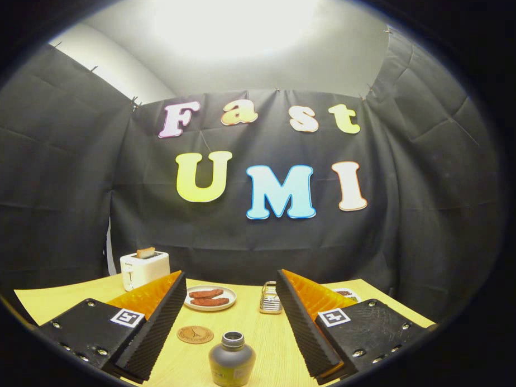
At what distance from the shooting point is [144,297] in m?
0.081

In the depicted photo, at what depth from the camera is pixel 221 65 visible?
209.0 cm

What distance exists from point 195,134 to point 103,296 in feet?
3.671

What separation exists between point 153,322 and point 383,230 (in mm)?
1012

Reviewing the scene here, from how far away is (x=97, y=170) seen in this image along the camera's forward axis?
898 mm

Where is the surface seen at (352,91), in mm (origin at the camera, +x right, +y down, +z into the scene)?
(1447, -1709, 2004)

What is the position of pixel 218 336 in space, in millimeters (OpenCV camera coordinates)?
(-82, 409, 311)

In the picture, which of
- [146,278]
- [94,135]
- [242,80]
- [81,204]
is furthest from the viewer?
[242,80]

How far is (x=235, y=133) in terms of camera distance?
1013mm

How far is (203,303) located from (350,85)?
304.0cm

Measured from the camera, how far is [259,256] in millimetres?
828

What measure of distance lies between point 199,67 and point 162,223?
2.839 meters

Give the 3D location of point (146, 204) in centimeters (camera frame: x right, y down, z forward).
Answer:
(-68.1, 7.0, 97.6)

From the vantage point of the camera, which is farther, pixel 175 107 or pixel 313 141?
pixel 175 107

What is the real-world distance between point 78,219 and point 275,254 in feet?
3.957

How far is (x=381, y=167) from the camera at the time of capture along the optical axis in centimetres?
85.3

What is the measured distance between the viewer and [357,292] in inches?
21.15

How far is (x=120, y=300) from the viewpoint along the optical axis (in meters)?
0.068

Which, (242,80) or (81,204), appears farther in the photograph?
(242,80)

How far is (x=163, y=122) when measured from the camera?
44.42 inches

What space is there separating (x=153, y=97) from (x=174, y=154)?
7.179 feet

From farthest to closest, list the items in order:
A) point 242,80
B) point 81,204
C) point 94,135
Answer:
point 242,80 > point 94,135 > point 81,204

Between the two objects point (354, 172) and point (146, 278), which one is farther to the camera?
point (354, 172)
